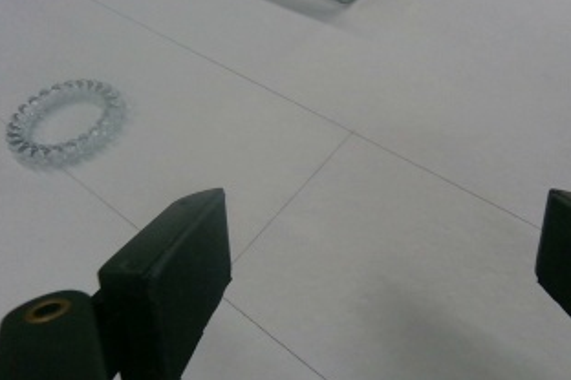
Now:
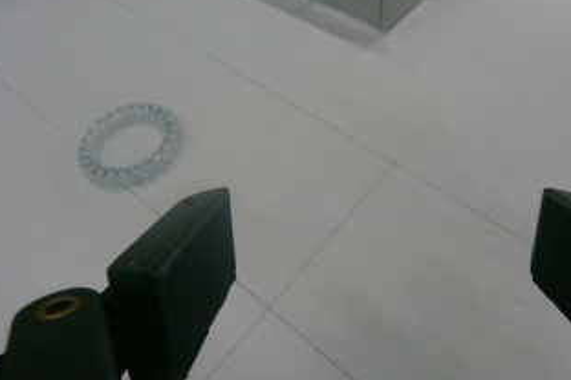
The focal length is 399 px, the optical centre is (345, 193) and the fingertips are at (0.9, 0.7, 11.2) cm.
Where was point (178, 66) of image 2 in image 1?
[124, 43]
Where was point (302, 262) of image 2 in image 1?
[251, 237]
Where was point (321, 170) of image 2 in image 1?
[273, 142]
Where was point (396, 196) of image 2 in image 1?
[355, 165]
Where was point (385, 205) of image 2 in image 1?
[343, 175]
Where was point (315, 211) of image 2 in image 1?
[266, 183]
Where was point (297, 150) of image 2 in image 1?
[248, 122]
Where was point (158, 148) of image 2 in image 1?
[96, 124]
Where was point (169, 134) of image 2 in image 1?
[109, 109]
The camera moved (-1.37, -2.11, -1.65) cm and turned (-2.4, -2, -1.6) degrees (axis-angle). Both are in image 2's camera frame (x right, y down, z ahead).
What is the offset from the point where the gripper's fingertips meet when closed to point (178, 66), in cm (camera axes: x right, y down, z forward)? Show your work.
Match in image 1: (124, 43)
Lens distortion: small
With the camera's turn undone = (124, 43) rotated by (2.4, 2, 1.6) degrees = (143, 21)
Shift in y = 21 - 66 = -45 px
Pixels from centre = 21 - 193 = -172 px
Depth = (focal length * move down - pixels from centre * move ahead) / shift = (399 * (-2.11) - (-172) * (-1.65)) / (-45) = (-841.89 - 283.8) / (-45) = -1125.69 / (-45) = 25.0 cm
Right of the camera = (x - centre x) * depth / focal length = (178 - 345) * 25.0 / 399 = -10.5 cm
Down from the camera = (y - centre y) * depth / focal length = (66 - 193) * 25.0 / 399 = -8.0 cm
From the fingertips = (right, down, depth) - fingertips = (-10.5, -8.0, 25.0) - (0.9, 0.7, 11.2) = (-11.4, -8.7, 13.8) cm
Would the fingertips close on that exact spot? no
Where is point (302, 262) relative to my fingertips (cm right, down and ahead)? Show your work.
Match in image 1: (251, 237)
Lens distortion: small
With the camera's turn undone = (251, 237) rotated by (2.4, 2, 1.6) degrees = (265, 217)
Shift in y = 217 - 262 = -45 px
Pixels from centre = 217 - 193 = 24 px
Depth = (focal length * move down - pixels from centre * move ahead) / shift = (399 * (-2.11) - 24 * (-1.65)) / (-45) = (-841.89 - (-39.6)) / (-45) = -802.29 / (-45) = 17.8 cm
Right of the camera = (x - centre x) * depth / focal length = (302 - 345) * 17.8 / 399 = -1.9 cm
Down from the camera = (y - centre y) * depth / focal length = (262 - 193) * 17.8 / 399 = 3.1 cm
From the fingertips = (right, down, depth) - fingertips = (-1.9, 3.1, 17.8) - (0.9, 0.7, 11.2) = (-2.8, 2.4, 6.6) cm
Would the fingertips close on that exact spot? no
